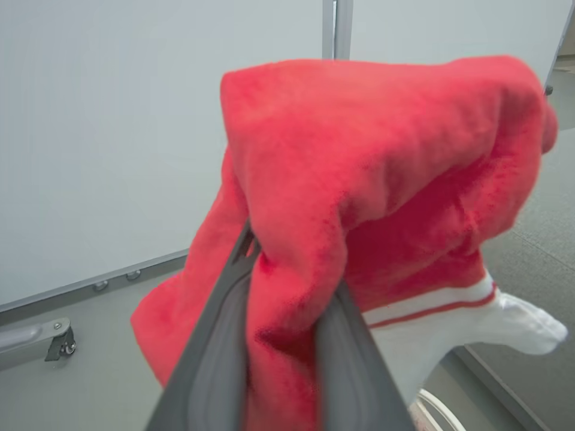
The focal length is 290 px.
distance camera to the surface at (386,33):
75.0 cm
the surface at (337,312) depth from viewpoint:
7.3 cm
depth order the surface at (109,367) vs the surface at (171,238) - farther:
the surface at (171,238)
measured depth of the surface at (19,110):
48.4 cm
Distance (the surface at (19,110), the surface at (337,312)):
68.1 cm
